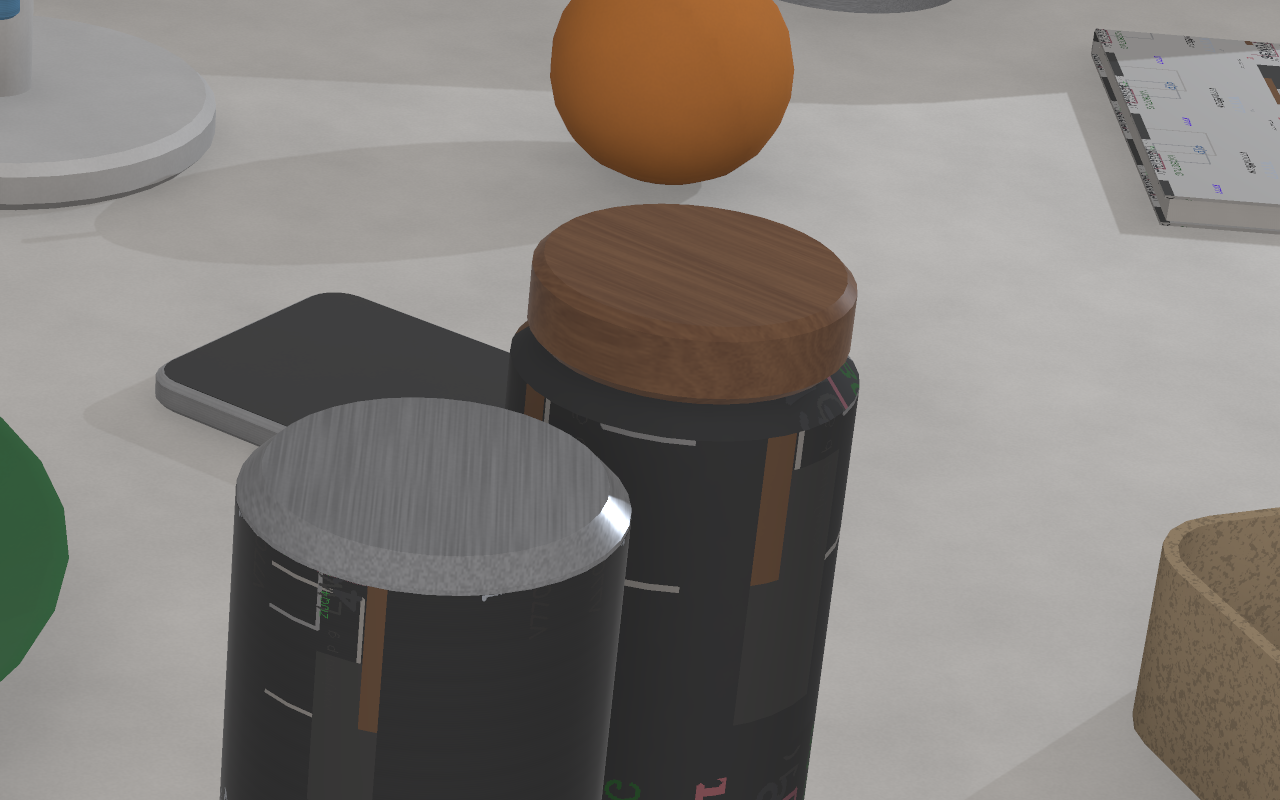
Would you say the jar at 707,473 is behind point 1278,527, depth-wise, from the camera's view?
No
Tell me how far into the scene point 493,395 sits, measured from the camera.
88.3 centimetres
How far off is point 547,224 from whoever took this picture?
100.7 centimetres
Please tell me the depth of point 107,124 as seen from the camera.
100.7 centimetres
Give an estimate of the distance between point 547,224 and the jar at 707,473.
39.1 centimetres
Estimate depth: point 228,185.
101.1 centimetres
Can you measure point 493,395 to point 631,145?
15.4 centimetres
